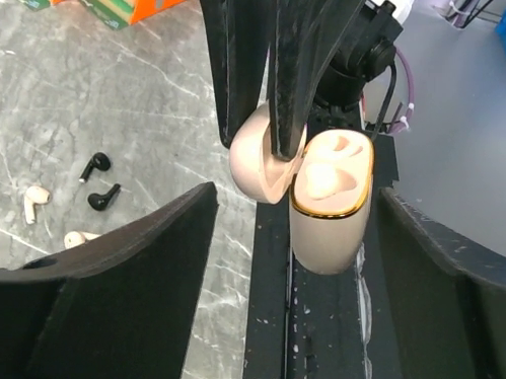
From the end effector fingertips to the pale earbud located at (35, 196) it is 29.2 cm.
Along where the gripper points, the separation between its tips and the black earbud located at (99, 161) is 14.1 cm.
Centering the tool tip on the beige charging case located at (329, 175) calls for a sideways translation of 1.1 cm right.
